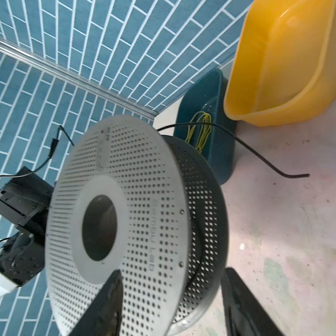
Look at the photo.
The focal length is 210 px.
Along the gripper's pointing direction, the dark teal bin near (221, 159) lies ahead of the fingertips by 278 millimeters.
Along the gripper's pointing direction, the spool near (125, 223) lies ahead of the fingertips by 66 millimeters.
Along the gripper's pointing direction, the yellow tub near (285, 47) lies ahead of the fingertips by 352 millimeters.
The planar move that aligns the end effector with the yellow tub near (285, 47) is 210 millimeters to the right and 90 millimeters up.
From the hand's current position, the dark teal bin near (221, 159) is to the right.
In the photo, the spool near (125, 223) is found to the left of the gripper.
